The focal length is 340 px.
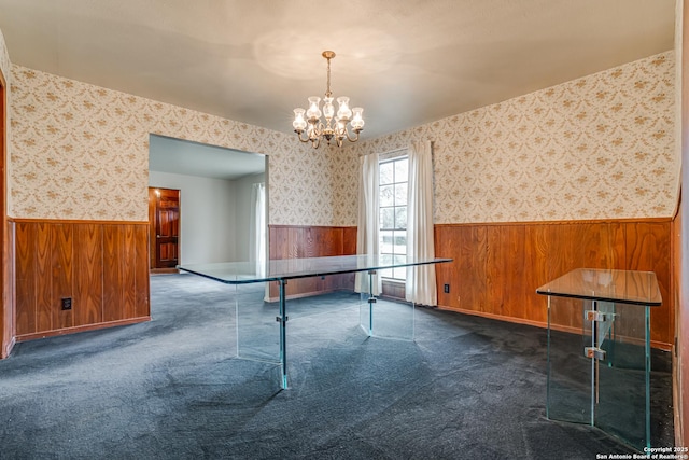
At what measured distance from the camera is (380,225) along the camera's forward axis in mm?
5055

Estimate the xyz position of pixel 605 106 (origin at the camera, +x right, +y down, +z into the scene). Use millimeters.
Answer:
(2369, -1124, 3105)

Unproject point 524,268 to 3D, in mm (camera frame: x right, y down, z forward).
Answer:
(1923, 413, 3648)

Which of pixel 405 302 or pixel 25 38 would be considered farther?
pixel 405 302

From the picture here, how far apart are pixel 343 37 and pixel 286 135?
260 centimetres

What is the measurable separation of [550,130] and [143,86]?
4.08 meters

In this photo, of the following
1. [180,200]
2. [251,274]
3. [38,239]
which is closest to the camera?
[251,274]

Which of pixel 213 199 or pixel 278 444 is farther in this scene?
pixel 213 199

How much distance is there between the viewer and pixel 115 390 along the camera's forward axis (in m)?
2.09

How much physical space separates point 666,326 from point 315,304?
3536mm

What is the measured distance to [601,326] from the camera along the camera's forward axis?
5.76 feet

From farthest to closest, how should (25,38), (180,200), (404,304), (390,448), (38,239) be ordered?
(180,200) → (404,304) → (38,239) → (25,38) → (390,448)

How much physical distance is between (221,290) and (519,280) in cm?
465

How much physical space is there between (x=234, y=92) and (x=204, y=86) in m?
0.29

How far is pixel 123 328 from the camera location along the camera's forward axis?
11.3 ft

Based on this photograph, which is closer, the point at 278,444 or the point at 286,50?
the point at 278,444

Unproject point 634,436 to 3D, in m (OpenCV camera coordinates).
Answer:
(1.33, 0.95, 1.57)

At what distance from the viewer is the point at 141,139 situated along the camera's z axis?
3.71m

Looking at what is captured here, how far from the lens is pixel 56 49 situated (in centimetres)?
269

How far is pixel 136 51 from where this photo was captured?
270cm

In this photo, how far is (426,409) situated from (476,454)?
0.39 meters

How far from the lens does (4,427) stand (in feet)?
5.52

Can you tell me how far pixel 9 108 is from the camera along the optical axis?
2.94 metres
